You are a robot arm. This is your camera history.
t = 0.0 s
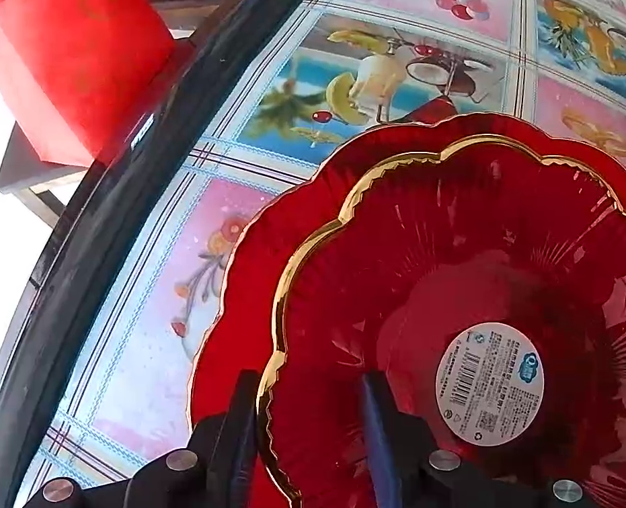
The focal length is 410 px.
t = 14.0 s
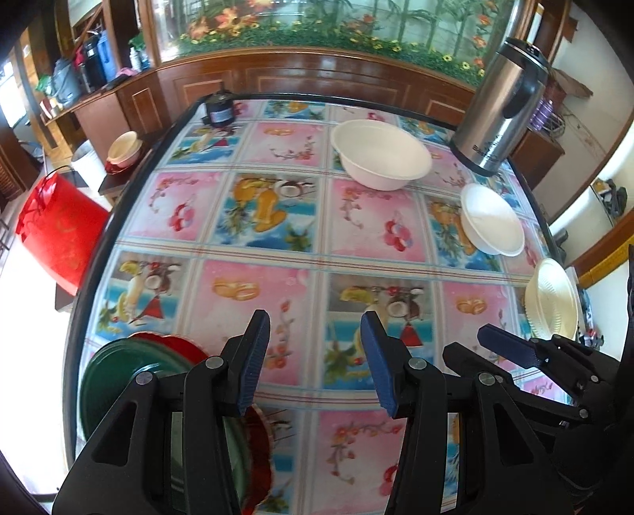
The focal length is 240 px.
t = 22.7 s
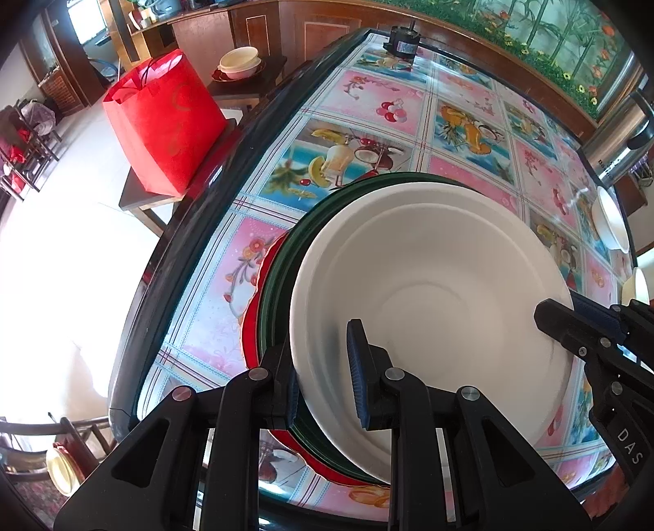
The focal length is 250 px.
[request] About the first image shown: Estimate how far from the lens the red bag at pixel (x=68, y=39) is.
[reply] 36.4 cm.
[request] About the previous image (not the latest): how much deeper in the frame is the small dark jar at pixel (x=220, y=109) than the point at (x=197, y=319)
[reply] 12.9 cm.
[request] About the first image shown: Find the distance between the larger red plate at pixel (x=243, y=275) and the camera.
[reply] 12.3 cm.
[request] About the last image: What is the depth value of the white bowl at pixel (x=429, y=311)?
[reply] 14.5 cm.
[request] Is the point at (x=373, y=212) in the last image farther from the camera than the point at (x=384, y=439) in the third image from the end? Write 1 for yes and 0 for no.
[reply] 1
